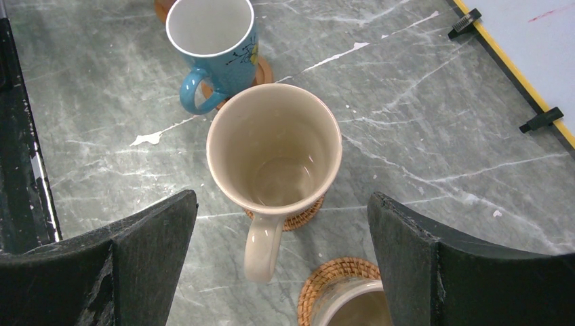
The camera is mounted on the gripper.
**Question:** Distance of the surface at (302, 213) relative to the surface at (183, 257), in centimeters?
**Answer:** Approximately 20.2 centimeters.

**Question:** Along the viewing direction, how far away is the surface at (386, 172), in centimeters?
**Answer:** Approximately 34.2 centimeters.

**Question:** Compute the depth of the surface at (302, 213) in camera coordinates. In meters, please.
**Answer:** Approximately 0.327 meters.

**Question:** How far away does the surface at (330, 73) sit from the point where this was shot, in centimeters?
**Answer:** Approximately 37.9 centimeters.

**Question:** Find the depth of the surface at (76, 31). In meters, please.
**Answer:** Approximately 0.401 meters.

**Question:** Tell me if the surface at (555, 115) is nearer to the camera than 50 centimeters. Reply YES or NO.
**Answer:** YES.

